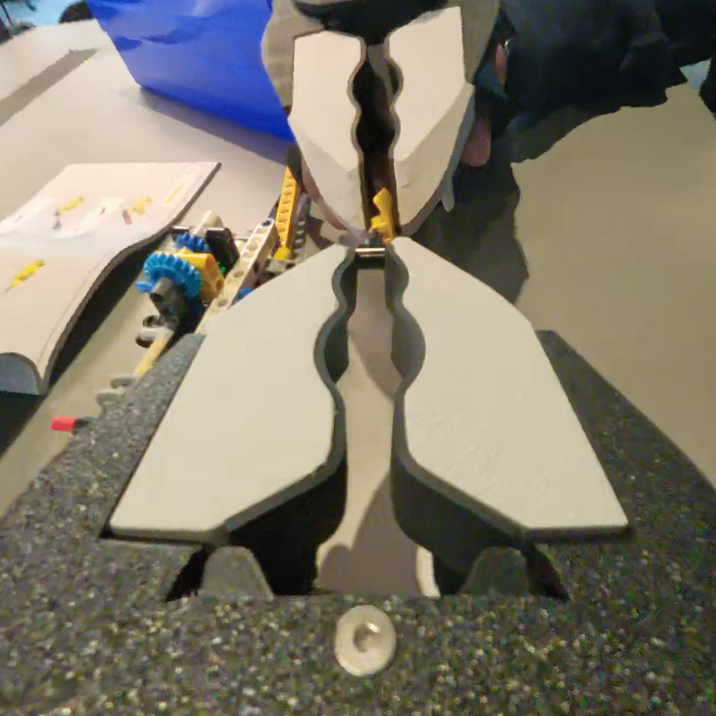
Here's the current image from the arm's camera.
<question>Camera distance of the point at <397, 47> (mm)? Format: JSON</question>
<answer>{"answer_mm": 173}</answer>
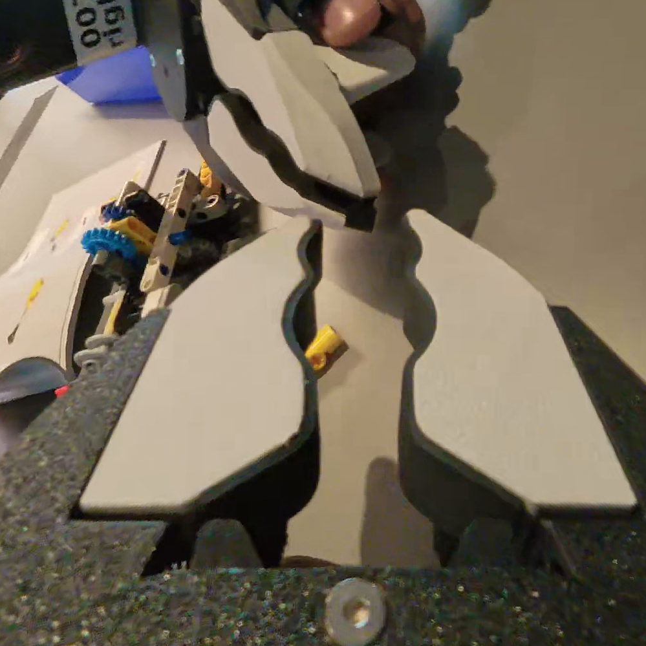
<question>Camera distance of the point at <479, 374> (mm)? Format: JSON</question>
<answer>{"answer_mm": 80}</answer>
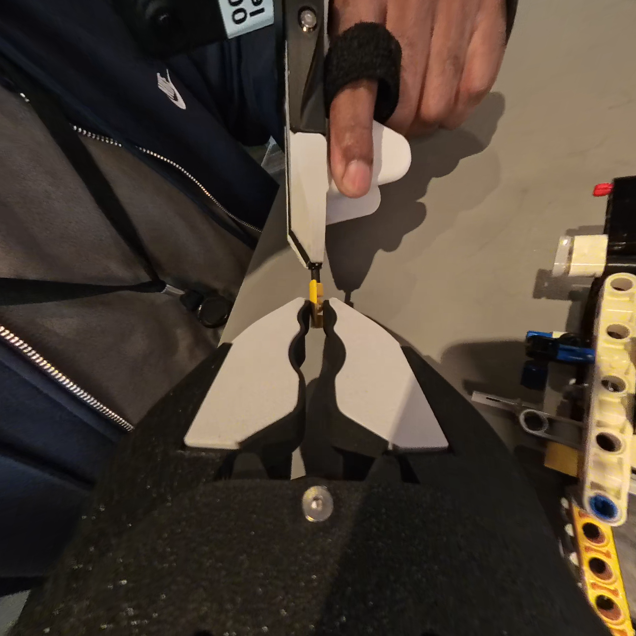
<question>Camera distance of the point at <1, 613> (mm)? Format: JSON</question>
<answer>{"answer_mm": 249}</answer>
